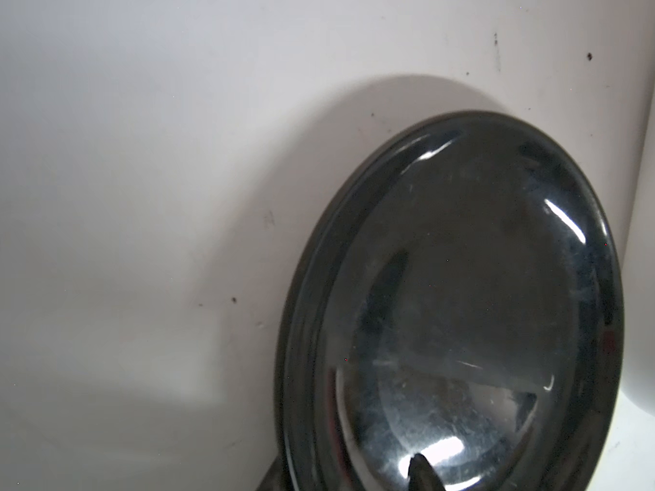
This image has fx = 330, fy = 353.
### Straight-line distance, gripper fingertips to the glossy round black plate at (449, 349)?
1.9 inches

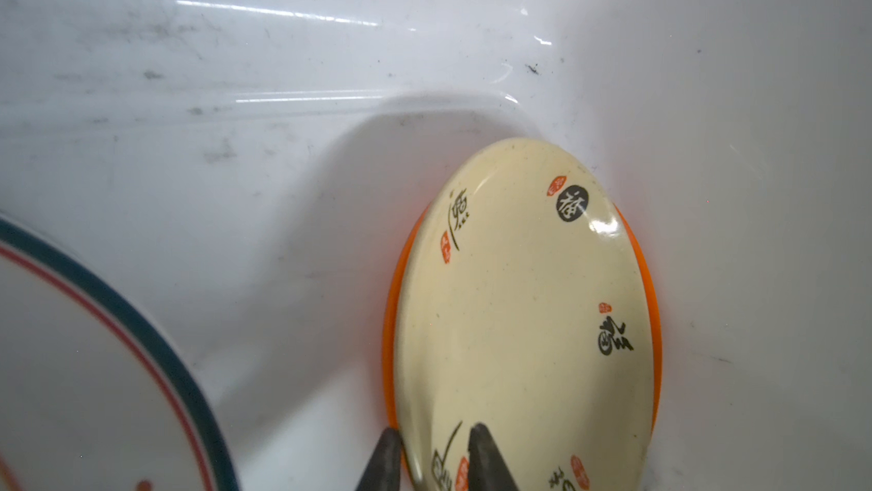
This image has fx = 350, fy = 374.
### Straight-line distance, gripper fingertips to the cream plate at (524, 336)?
2.5 inches

